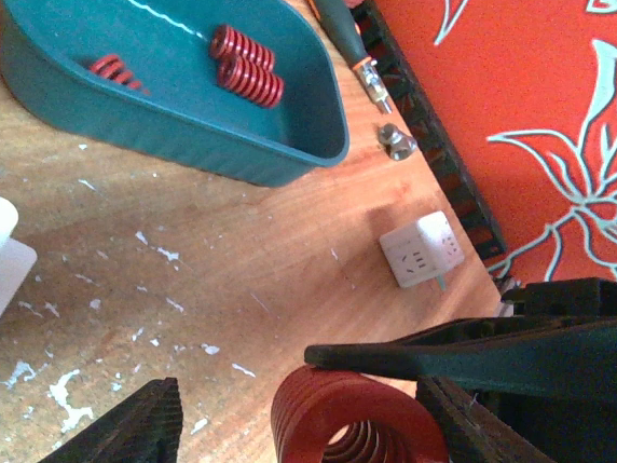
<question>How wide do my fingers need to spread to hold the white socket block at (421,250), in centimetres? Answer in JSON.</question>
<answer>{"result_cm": 7.2}</answer>
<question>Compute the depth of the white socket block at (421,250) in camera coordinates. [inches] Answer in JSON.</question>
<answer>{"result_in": 15.9}</answer>
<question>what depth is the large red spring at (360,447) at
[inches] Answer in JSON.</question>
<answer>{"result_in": 3.6}</answer>
